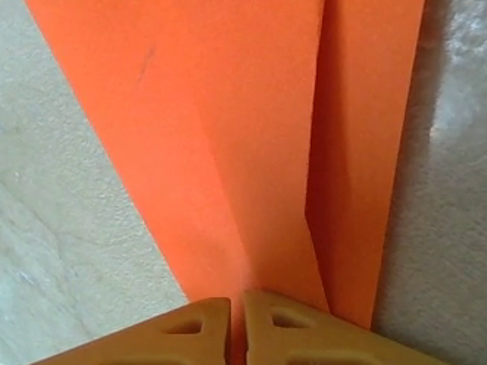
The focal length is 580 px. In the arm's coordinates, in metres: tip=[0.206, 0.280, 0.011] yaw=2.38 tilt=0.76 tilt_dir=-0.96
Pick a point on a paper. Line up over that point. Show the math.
Paper: pixel (255, 27)
Where the gripper would land: (252, 311)
Gap right in the image: about 0.003 m
Gap up in the image: about 0.049 m
Image right, in the arm's axes = (cos(yaw), sin(yaw)) = (cos(2.38), sin(2.38)) = (-0.724, 0.690)
Image up, in the arm's axes = (-sin(yaw), cos(yaw)) = (-0.690, -0.724)
Move = gap right * image right + gap up * image up = 0.003 * (-0.724, 0.690) + 0.049 * (-0.690, -0.724) = (-0.036, -0.033) m
Target = tip + move = (0.206, 0.280) + (-0.036, -0.033) = (0.170, 0.247) m
Length of the move = sqrt((-0.036)^2 + (-0.033)^2) = 0.049 m
Lined up to begin with (within 0.02 m)? 0.049 >= 0.02, so no
